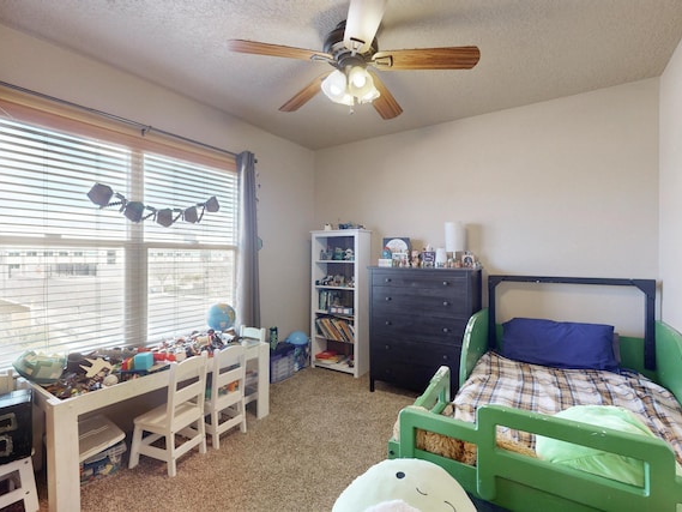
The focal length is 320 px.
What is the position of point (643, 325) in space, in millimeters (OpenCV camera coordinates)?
(2157, 496, 2323)

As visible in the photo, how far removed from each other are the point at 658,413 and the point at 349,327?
229 cm

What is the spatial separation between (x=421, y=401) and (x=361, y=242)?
2061mm

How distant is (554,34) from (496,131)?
1018 mm

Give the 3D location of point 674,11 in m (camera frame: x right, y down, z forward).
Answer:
(1.66, -1.22, 1.62)

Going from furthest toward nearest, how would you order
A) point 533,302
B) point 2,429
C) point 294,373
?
1. point 294,373
2. point 533,302
3. point 2,429

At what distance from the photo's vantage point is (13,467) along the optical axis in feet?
4.84

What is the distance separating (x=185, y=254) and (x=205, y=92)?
1265 mm

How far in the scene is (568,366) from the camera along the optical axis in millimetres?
2204

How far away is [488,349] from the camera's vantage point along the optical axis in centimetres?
266

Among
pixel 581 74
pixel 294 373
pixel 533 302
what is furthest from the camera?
pixel 294 373

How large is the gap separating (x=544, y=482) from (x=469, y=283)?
161 centimetres

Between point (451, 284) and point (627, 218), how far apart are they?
4.32 ft

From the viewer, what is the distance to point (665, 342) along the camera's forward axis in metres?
1.95

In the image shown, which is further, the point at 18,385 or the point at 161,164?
the point at 161,164

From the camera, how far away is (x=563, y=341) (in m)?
2.31

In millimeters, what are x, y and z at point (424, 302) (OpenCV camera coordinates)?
(693, 385, 2671)

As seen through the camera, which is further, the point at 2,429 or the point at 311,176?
the point at 311,176

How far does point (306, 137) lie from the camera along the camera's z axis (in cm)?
341

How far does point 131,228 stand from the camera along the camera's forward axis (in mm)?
2252

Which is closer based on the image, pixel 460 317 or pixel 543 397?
pixel 543 397

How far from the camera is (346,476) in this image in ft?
5.98

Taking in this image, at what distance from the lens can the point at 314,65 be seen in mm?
2100
